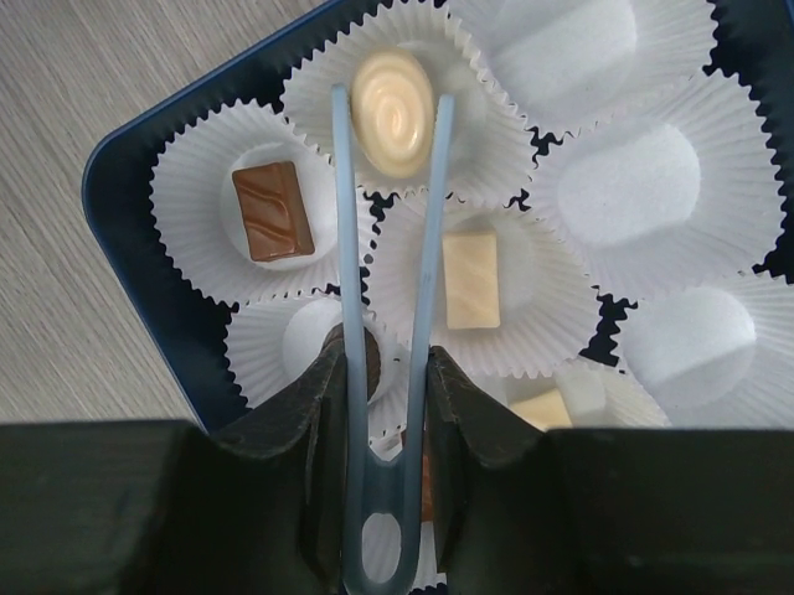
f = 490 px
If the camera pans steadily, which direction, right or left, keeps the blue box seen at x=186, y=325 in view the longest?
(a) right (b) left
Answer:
b
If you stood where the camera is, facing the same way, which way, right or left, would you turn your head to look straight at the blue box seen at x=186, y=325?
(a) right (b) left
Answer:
b
